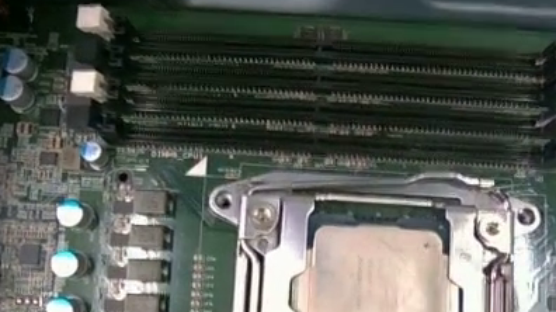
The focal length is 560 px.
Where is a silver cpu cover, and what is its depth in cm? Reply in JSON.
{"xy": [362, 305], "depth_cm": 16.2}
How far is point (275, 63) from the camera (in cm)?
17.8
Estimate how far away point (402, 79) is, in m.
0.177
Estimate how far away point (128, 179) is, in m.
0.174
